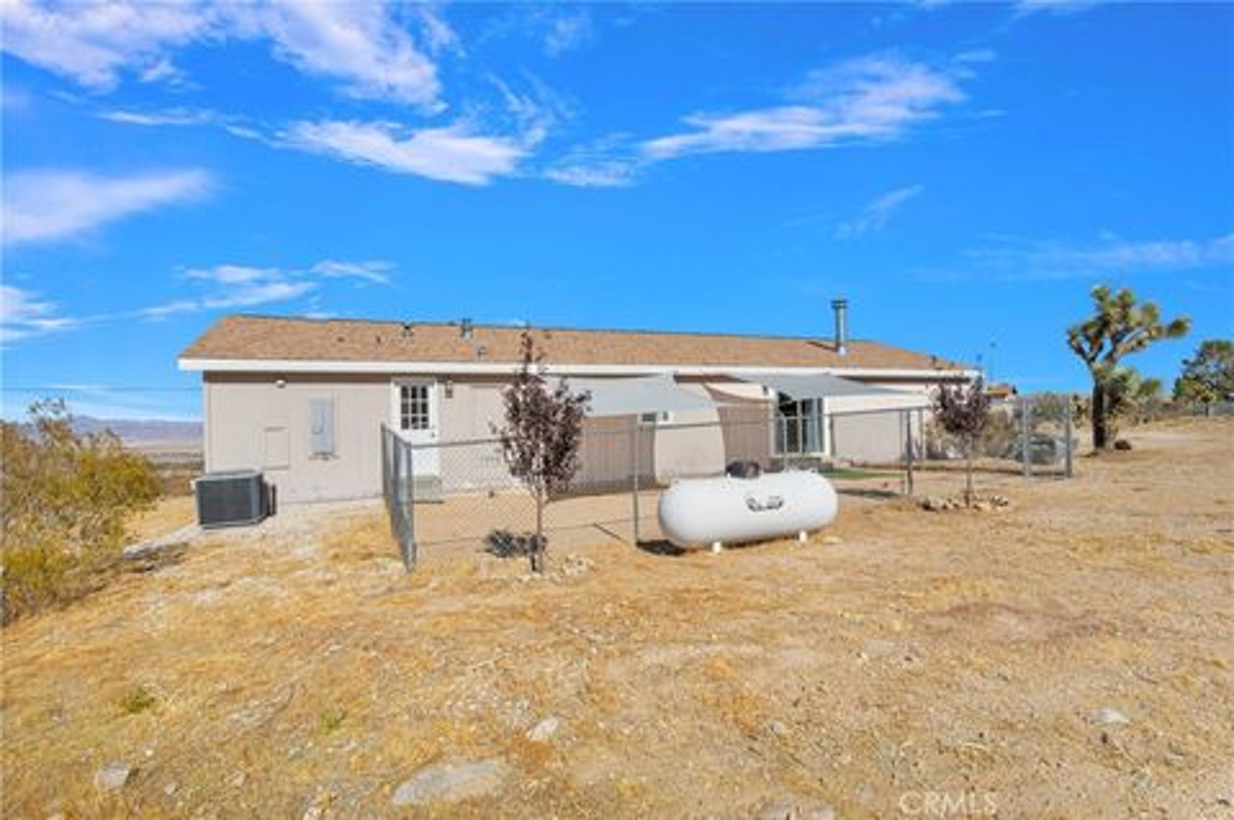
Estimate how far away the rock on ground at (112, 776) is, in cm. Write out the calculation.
Edges: (97, 786), (133, 767)
Actual span: about 25.9 cm
Span in pixels = sqrt((133 - 97)^2 + (786 - 767)^2) = 41 px
Focal length: about 710 px
Depth = focal length * actual span / span in pixels = 710 * 25.9 / 41 = 448.5 cm
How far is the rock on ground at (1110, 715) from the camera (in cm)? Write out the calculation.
Edges: (1095, 718), (1129, 718)
Actual span: about 20.4 cm
Span in pixels = 1129 - 1095 = 34 px
Depth = focal length * actual span / span in pixels = 710 * 20.4 / 34 = 426.0 cm
